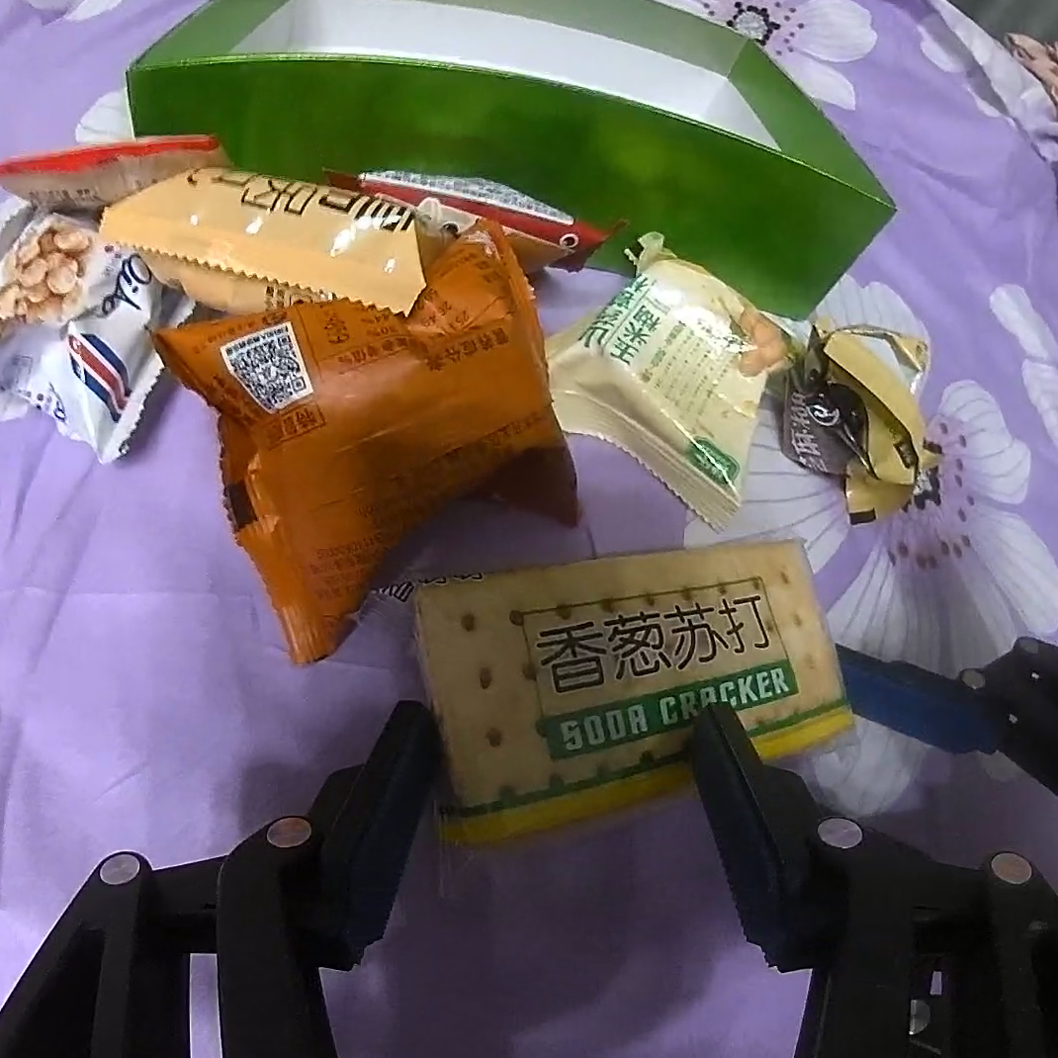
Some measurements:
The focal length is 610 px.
[request] What's the actual width across the soda cracker pack at <633, 674>?
A: 5.3 cm
B: 2.8 cm
[reply] A
[request] Could you check which is nearer to the camera, the soda cracker pack at <633, 674> or the green box at <475, 150>?
A: the green box
B: the soda cracker pack
[reply] B
[request] What depth would a depth sensor at the camera report for the pale green-and-cream packet at <662, 378>?
A: 22.7 cm
B: 16.1 cm
[reply] B
[request] I'm trying to figure out if the crumpled gold-and-black wrapper at <860, 407> or the tan packet at <277, 239> is closer to the camera. Which?
A: the tan packet
B: the crumpled gold-and-black wrapper
[reply] A
[request] Need to know the nearer one: the dark red packet at <514, 220> or the puffy orange packet at <376, 437>.
A: the dark red packet
B: the puffy orange packet
[reply] B
